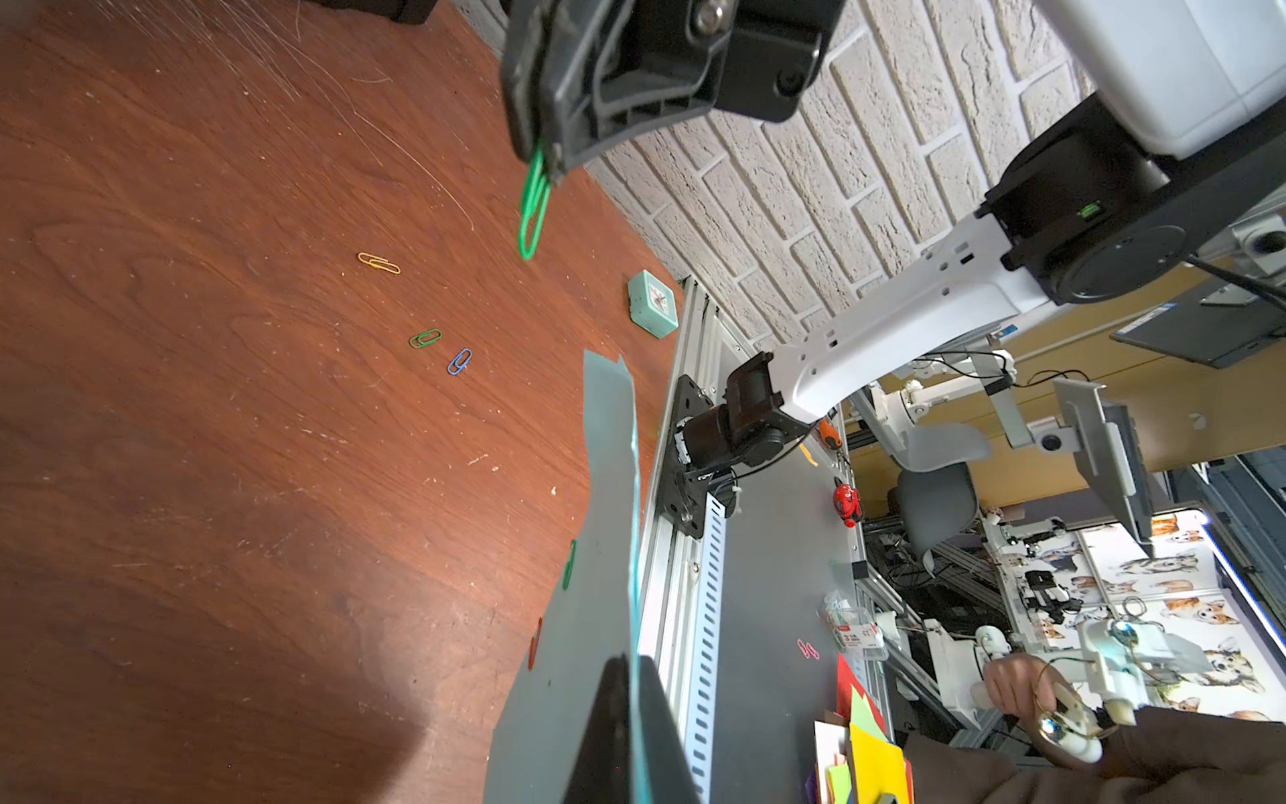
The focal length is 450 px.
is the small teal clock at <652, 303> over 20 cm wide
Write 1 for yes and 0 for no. 0
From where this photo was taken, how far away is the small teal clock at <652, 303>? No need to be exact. Close to 54 cm.
